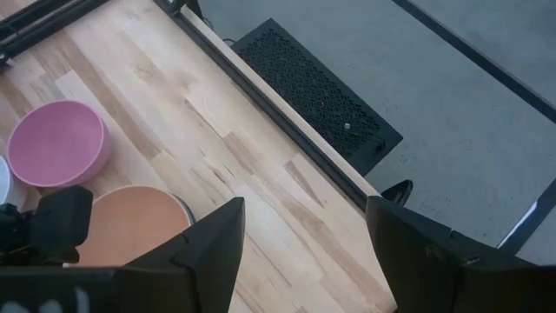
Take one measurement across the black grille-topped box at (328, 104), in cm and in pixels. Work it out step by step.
Real size ≈ 59.3 cm
Edge pixels: (253, 31), (383, 157)
Apparent size = √((383 − 253)² + (157 − 31)²) = 181 px
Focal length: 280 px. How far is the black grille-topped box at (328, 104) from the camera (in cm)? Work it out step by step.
Distance = focal length × real size / apparent size = 280 × 59.3 / 181 = 91.7 cm
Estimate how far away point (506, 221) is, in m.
1.376
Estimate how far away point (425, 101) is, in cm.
157.2
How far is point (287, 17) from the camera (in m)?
1.733
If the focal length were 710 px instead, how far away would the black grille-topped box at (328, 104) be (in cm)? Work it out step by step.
Distance = focal length × real size / apparent size = 710 × 59.3 / 181 = 232.6 cm
